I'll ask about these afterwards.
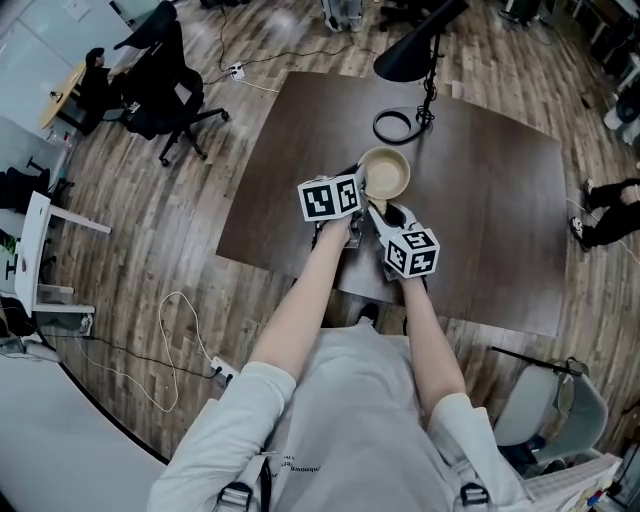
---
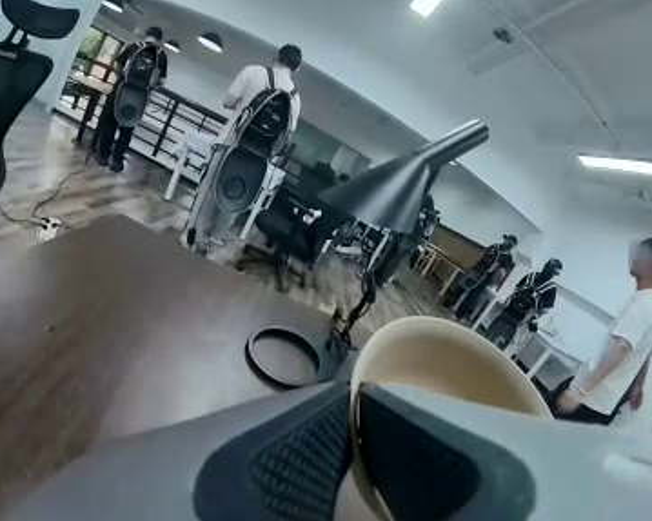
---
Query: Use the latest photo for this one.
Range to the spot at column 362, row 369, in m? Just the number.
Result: 0.12
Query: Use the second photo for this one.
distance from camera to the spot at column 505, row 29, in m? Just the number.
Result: 1.50
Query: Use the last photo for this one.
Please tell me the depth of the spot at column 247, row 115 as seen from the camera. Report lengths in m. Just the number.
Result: 1.57
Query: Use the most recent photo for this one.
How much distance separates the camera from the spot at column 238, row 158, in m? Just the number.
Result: 1.65
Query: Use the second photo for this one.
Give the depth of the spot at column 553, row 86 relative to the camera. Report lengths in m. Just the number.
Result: 2.17
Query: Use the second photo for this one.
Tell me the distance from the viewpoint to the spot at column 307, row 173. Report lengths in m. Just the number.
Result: 2.95
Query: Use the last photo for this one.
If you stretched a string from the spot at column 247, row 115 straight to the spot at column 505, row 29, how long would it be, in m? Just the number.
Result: 2.12
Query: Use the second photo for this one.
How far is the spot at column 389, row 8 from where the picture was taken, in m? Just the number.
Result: 2.45
